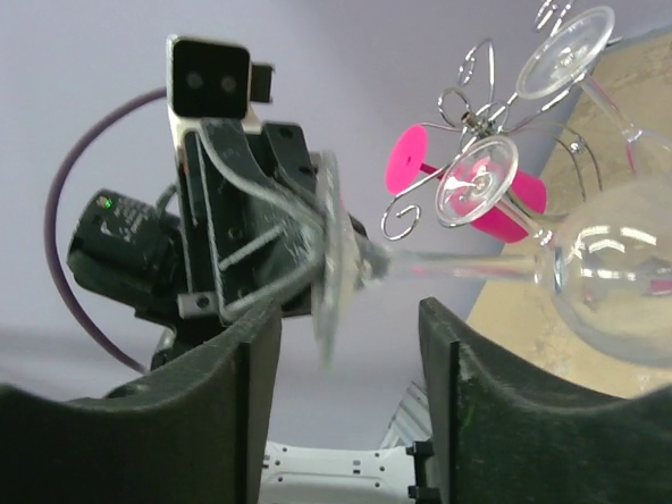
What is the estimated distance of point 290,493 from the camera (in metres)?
0.495

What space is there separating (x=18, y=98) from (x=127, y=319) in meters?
0.355

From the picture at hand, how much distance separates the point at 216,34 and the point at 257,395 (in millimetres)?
692

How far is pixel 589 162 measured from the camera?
0.701 metres

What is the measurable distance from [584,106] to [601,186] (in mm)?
209

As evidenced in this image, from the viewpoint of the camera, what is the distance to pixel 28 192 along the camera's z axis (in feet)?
2.181

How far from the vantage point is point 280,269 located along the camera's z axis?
7.24 inches

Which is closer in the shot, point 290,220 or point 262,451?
point 262,451

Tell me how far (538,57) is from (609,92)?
548 millimetres

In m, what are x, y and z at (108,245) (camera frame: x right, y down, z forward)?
(-0.135, -0.004, 0.268)

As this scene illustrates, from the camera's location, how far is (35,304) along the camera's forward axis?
0.694m

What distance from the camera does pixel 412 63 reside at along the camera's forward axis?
755 mm

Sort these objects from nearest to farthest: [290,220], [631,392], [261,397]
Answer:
1. [261,397]
2. [290,220]
3. [631,392]

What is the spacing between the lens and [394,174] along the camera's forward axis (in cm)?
47.7

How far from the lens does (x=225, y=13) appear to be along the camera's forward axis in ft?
2.226

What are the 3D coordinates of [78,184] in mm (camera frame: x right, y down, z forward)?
(-382, -100, 675)

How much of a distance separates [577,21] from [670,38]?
1.811ft

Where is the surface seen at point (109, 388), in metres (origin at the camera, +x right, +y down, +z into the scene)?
(-0.372, 0.225, 0.738)

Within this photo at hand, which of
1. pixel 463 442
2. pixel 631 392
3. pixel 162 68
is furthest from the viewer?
pixel 162 68

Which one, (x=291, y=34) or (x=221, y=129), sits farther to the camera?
(x=291, y=34)

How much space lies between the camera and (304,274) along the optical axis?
0.165 metres

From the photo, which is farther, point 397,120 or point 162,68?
point 397,120

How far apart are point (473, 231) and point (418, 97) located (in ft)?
0.859
